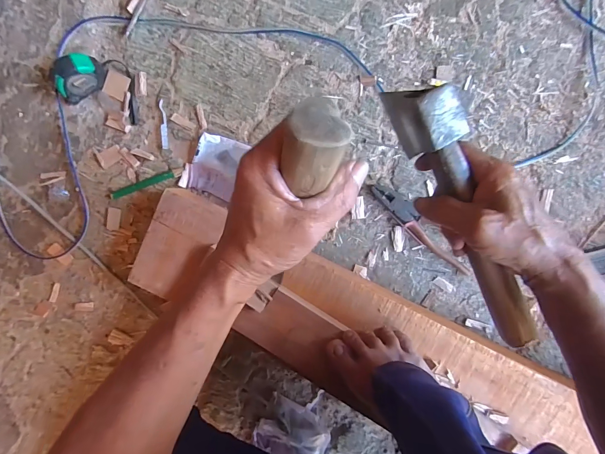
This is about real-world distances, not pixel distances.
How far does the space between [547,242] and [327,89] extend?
0.369 m

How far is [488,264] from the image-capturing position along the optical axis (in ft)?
1.005

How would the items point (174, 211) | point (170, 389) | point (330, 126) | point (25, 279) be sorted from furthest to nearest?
point (25, 279) → point (174, 211) → point (170, 389) → point (330, 126)

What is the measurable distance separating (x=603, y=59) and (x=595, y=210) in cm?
21.6

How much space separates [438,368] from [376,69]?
449 mm

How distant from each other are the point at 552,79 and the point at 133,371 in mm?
626

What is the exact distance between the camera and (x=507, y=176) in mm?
263

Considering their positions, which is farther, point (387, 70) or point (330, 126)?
point (387, 70)

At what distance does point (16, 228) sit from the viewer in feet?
1.821

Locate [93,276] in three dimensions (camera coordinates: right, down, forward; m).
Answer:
(-0.358, 0.086, 0.557)

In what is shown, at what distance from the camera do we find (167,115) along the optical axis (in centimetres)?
51.7

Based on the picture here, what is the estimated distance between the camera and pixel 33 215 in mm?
555

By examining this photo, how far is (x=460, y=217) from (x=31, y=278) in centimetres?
68.1

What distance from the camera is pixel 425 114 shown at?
254 millimetres

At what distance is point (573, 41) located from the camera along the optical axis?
18.19 inches

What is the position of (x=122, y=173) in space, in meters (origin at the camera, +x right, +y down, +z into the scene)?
(-0.295, -0.087, 0.531)

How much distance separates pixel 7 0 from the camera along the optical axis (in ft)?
1.709

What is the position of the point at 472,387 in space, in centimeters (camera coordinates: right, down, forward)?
(24.1, 22.8, 46.1)

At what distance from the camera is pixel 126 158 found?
1.731ft

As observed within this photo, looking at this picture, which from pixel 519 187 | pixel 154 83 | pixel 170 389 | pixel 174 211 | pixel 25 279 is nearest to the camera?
pixel 170 389

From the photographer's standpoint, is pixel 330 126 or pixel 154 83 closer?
pixel 330 126

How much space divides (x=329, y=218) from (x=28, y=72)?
610 millimetres

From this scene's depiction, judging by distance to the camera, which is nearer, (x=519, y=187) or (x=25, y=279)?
(x=519, y=187)
